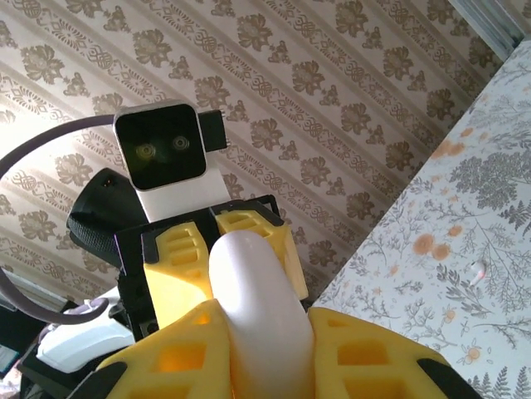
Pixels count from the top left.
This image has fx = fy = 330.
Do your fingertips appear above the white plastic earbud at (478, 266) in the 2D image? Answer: No.
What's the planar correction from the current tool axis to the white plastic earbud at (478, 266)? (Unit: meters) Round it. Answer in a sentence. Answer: Aligning the claw with the white plastic earbud at (478, 266) in the gripper's frame takes 0.29 meters right and 0.19 meters down.
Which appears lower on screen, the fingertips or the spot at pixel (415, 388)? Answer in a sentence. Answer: In the photo, the spot at pixel (415, 388) appears lower than the fingertips.
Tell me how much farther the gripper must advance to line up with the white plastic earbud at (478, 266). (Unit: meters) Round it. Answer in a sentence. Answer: Only counting the approach direction, the white plastic earbud at (478, 266) is forward of the fingertip plane by 0.28 meters.
